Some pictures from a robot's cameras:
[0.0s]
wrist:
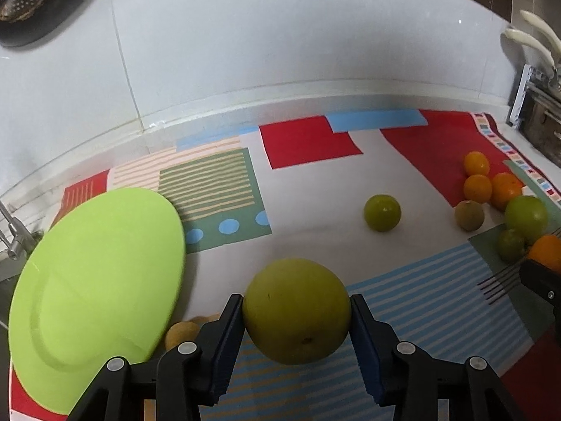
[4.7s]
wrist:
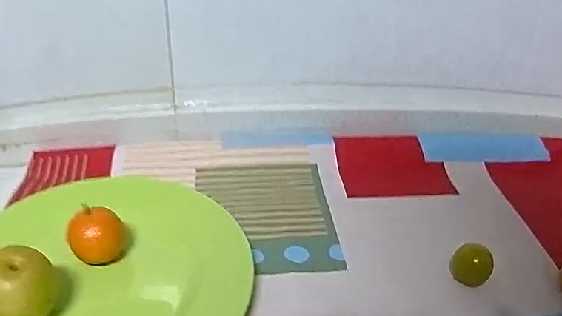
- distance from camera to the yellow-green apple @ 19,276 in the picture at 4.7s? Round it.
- 0.23 m.
